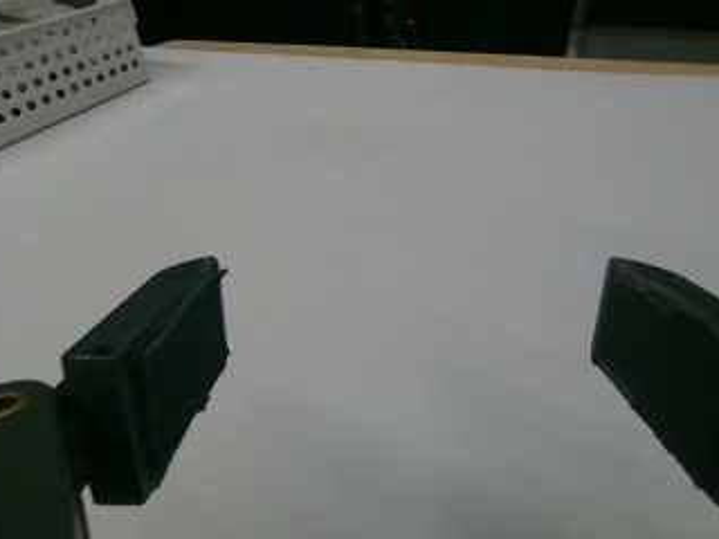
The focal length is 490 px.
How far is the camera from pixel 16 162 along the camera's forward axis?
0.399 metres

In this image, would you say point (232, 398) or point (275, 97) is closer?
point (232, 398)

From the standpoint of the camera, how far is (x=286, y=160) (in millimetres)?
351

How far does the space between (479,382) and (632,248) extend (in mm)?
114

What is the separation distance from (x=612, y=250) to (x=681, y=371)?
18.0 centimetres

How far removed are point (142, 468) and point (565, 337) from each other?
0.173 metres

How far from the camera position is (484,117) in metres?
0.370

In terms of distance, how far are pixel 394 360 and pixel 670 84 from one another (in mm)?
348

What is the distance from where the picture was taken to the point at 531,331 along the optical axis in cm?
20.2

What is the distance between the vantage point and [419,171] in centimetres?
31.7

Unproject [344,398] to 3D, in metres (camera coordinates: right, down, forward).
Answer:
(-0.006, 0.050, 0.189)

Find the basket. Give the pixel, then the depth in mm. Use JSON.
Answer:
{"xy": [5, 86], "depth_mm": 415}

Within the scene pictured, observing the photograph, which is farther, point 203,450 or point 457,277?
point 457,277

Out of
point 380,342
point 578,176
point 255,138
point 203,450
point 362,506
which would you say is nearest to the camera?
point 362,506

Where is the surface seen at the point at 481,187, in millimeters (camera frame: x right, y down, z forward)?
(74, -50, 294)

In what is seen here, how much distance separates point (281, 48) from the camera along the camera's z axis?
2.099 feet

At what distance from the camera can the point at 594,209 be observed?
0.861 ft

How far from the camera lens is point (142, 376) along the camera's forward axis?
0.063 metres
